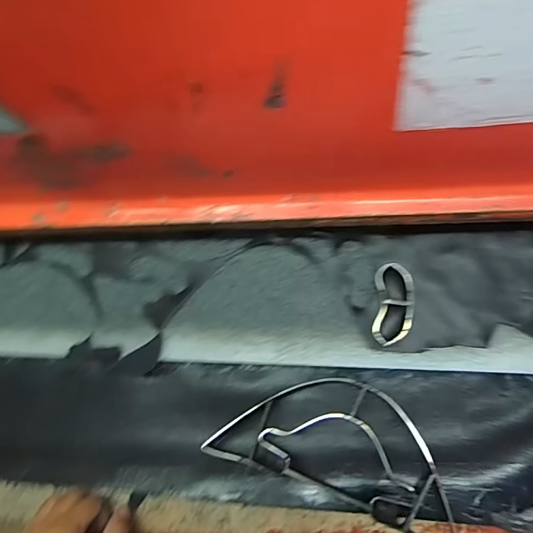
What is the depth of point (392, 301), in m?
0.393
